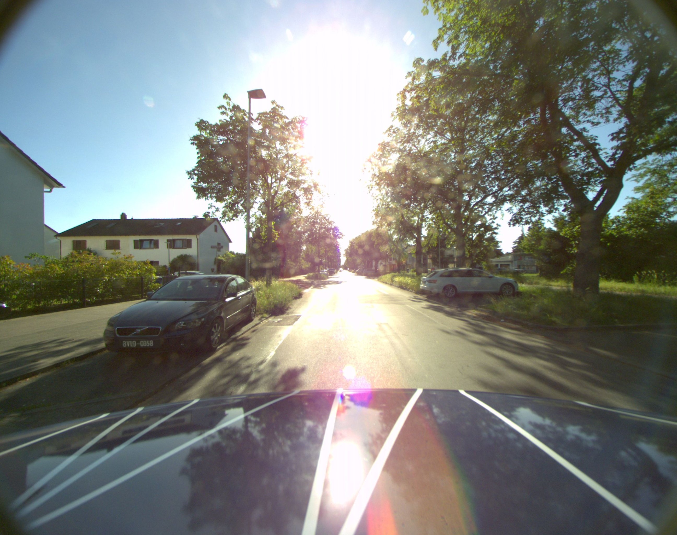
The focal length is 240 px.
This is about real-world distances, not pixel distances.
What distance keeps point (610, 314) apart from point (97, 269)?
17.2 metres

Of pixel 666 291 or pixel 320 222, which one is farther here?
pixel 320 222

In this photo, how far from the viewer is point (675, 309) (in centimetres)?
637

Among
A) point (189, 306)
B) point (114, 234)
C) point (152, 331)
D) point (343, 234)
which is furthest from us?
point (343, 234)

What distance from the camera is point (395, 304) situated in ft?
35.9

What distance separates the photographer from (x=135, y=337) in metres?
3.76

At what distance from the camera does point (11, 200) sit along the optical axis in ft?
39.1

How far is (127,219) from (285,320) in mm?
40873

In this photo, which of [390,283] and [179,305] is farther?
[390,283]

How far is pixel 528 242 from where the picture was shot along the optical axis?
1308 inches

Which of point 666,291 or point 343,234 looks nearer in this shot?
point 666,291

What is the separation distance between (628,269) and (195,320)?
70.4 feet

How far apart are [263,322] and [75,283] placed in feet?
24.6

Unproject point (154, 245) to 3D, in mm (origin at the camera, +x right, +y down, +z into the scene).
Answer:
(-23972, -3179, 30736)

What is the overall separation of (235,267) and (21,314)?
2051cm

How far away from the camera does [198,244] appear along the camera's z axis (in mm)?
31533

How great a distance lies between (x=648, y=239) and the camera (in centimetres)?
1239

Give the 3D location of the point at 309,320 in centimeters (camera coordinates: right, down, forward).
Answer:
(-100, 169, 796)

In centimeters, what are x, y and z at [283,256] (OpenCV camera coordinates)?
(-950, -234, 4012)

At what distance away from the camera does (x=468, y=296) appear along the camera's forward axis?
1214 centimetres

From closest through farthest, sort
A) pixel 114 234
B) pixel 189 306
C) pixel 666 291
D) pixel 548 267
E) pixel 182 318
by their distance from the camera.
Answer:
pixel 182 318 < pixel 189 306 < pixel 666 291 < pixel 548 267 < pixel 114 234

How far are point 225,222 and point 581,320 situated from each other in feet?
43.5

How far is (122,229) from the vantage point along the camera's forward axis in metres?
31.9
